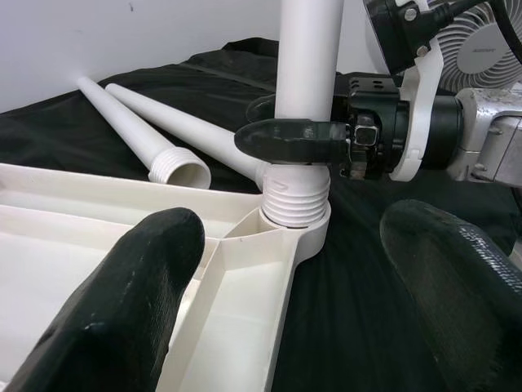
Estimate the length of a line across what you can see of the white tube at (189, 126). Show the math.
Real size: about 3.3 cm
Opposite edges: (182, 140), (195, 117)
Size in the image = sqrt((195 - 182)^2 + (140 - 117)^2) = 26 px
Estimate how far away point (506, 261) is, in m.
0.066
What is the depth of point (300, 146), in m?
0.204
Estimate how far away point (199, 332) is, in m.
0.211
